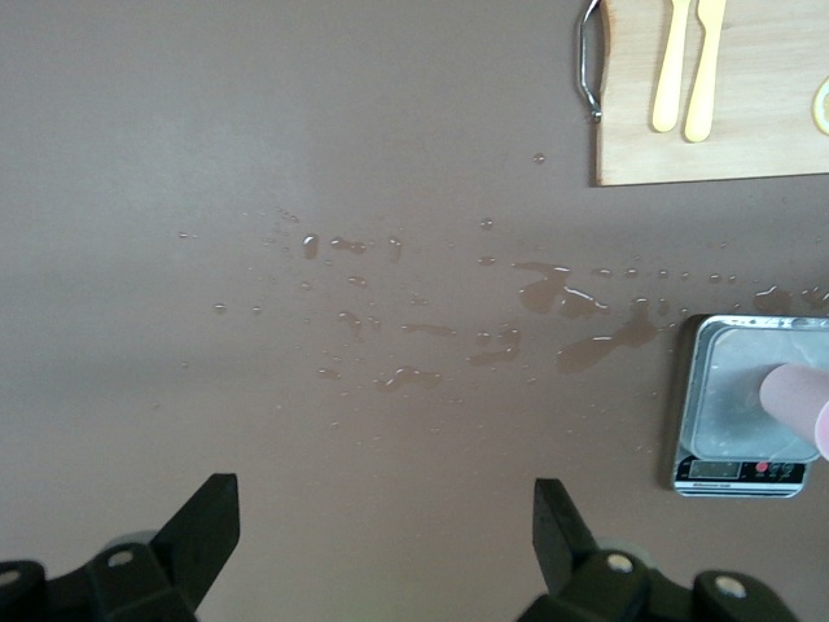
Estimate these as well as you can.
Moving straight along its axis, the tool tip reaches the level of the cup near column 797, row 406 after 0.276 m.
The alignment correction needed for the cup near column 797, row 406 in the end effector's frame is 0.346 m right and 0.042 m down.
